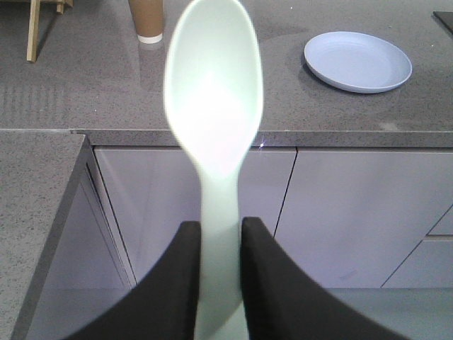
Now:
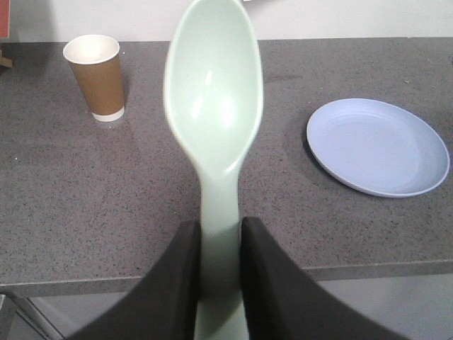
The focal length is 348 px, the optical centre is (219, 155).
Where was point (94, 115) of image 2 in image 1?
[139, 36]
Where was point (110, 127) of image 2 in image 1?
[150, 49]
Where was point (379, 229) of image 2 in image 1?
[352, 112]
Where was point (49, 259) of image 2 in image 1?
[114, 118]
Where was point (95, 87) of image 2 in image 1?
[144, 11]
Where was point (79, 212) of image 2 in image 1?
[133, 94]
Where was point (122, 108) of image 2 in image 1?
[161, 34]
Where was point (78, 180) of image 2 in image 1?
[130, 77]
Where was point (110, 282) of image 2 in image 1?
[156, 133]
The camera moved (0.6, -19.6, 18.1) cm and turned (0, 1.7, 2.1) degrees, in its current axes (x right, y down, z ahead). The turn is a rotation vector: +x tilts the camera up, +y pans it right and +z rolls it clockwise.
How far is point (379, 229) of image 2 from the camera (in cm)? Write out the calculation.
Same point in image 1: (352, 112)
Lens distortion: small
Without the rotation = (352, 112) rotated by (0, -1.7, -2.1) degrees = (339, 108)
Disparity in y = 108 - 229 = -121 px
Pixels from centre = 108 - 155 = -47 px
Depth = (focal length × move down - pixels from centre × move ahead) / disparity = (348 × (-19.6) - (-47) × 18.1) / (-121) = (-6820.8 - (-850.7)) / (-121) = -5970.1 / (-121) = 49.3 cm
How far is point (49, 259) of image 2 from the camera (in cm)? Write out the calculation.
Same point in image 1: (114, 118)
Lens distortion: small
Without the rotation = (114, 118) rotated by (0, -1.7, -2.1) degrees = (101, 122)
Disparity in y = 122 - 259 = -137 px
Pixels from centre = 122 - 155 = -33 px
Depth = (focal length × move down - pixels from centre × move ahead) / disparity = (348 × (-19.6) - (-33) × 18.1) / (-137) = (-6820.8 - (-597.3)) / (-137) = -6223.5 / (-137) = 45.4 cm
